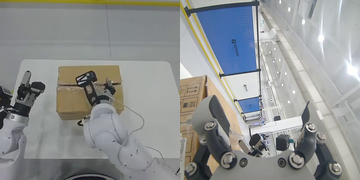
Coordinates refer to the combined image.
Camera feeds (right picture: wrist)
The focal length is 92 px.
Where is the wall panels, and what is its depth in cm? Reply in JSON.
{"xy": [228, 35], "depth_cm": 177.0}
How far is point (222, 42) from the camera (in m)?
1.858
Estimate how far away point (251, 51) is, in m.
2.160
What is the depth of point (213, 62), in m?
2.203
